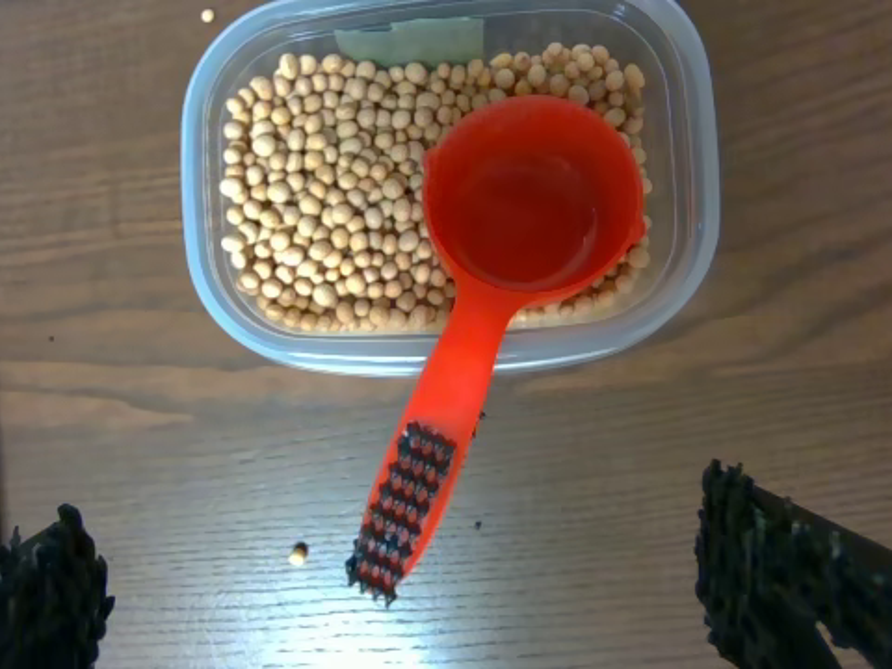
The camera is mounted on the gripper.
Along the approach axis only, how far from the fingertips to the bowl at pixel 645,28?
A. 5.1 in
B. 2.8 in

A.

Up or down from the gripper's aim in the wrist cam: how far to the bowl at pixel 645,28?
A. 3.1 in up
B. 3.1 in down

A.

I need to point straight at the orange scoop at pixel 534,186. How much left/right, how much up/down?
A. 1.9 in right, 1.3 in up
B. 1.9 in left, 1.3 in down
C. 1.9 in right, 1.3 in down
D. 1.9 in left, 1.3 in up

A.

depth from camera for the orange scoop at pixel 534,186
A. 3.4 in
B. 7.5 in

B.

left or right for the bowl at pixel 645,28
A. left
B. right

B.

